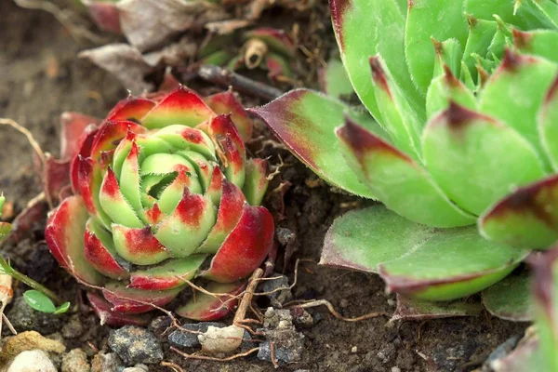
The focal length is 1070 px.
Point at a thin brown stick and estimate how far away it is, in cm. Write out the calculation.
Location: (336, 312)
Edges: (291, 302), (390, 315)
Size in the image = sqrt((390 - 291)^2 + (315 - 302)^2) = 100 px
True size: about 1.7 cm
Depth = focal length * true size / size in the image = 1070 * 1.7 / 100 = 18.2 cm
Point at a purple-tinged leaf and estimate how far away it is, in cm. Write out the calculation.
Location: (316, 134)
Edges: (278, 98), (373, 194)
Size in the image = sqrt((373 - 278)^2 + (194 - 98)^2) = 135 px
True size: about 2.3 cm
Depth = focal length * true size / size in the image = 1070 * 2.3 / 135 = 18.2 cm
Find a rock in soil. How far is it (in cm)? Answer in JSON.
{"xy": [191, 336], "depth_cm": 18.0}
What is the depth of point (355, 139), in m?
0.156
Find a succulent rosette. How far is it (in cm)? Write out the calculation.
Location: (163, 205)
Edges: (98, 312), (232, 94)
Size in the image = sqrt((232 - 98)^2 + (312 - 94)^2) = 256 px
True size: about 4.4 cm
Depth = focal length * true size / size in the image = 1070 * 4.4 / 256 = 18.4 cm
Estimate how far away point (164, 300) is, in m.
0.181
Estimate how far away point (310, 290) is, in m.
0.187
